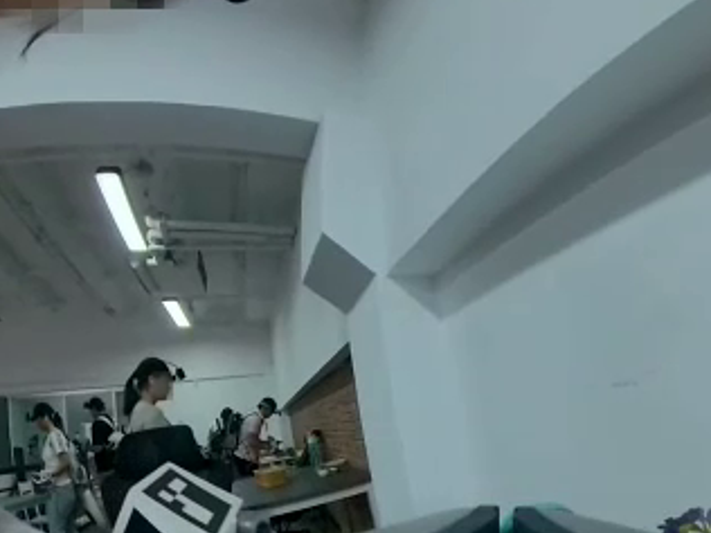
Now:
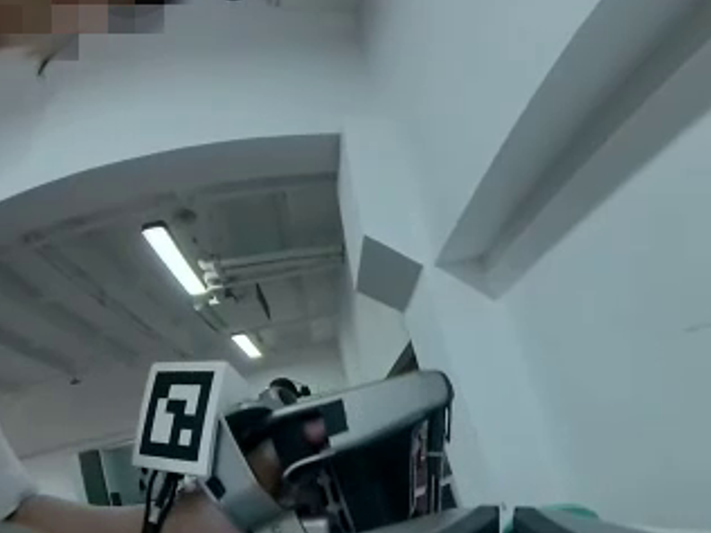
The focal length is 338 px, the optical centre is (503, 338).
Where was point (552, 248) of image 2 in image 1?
[504, 283]
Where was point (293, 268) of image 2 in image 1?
[240, 242]
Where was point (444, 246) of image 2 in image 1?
[400, 259]
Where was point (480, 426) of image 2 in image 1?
[406, 438]
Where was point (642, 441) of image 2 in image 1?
[560, 478]
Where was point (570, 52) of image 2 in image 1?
[558, 112]
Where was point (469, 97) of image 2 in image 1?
[454, 124]
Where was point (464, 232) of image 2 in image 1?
[422, 250]
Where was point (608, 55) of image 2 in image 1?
[592, 120]
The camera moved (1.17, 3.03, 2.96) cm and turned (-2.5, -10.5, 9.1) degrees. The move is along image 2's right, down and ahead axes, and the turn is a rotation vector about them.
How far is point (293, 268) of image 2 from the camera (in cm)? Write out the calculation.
Same point in image 1: (240, 242)
Lens distortion: too large to triangulate
Estimated depth ≈ 308.5 cm
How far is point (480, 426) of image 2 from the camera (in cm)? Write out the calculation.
Same point in image 1: (406, 438)
Lens distortion: small
Corrected for the turn = (406, 438) rotated by (2.5, 10.5, -9.1) degrees = (486, 428)
Disparity in x = 486 - 480 = 6 px, too small to triangulate
Estimated depth ≈ 92.8 cm
